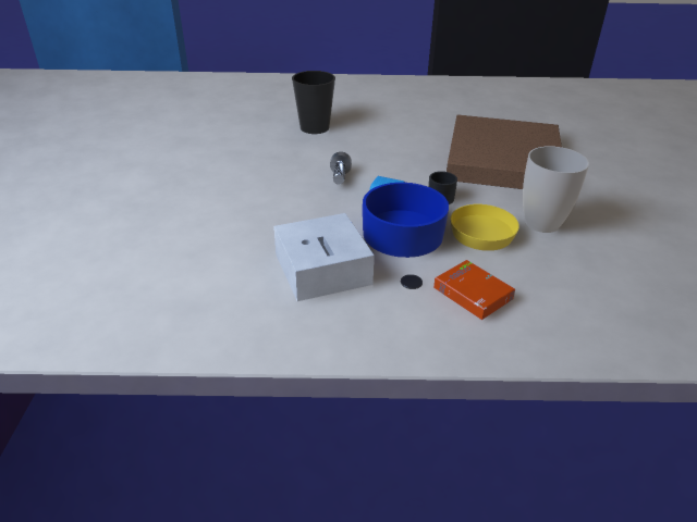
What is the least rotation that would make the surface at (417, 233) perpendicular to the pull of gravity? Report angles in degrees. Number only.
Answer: 89
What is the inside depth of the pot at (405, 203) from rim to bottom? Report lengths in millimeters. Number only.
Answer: 38
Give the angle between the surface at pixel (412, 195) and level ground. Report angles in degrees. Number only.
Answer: 88
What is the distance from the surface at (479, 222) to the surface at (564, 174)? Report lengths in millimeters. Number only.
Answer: 118
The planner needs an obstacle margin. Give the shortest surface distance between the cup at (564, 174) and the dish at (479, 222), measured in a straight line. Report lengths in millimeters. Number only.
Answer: 16
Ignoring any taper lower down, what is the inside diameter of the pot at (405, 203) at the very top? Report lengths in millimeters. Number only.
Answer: 94
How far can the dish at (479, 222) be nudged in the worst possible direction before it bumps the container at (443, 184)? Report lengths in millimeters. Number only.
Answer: 33
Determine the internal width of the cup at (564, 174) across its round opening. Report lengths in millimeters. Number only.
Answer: 66
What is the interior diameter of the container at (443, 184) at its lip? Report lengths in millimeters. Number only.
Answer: 32
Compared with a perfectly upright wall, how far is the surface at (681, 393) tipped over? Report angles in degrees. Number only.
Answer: 0
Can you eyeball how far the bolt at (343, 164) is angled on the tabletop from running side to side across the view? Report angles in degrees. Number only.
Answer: 87
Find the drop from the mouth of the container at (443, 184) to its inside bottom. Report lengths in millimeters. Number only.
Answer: 28
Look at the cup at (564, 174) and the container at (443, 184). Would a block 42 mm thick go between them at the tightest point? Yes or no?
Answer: Yes
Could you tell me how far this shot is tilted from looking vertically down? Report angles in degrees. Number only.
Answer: 53
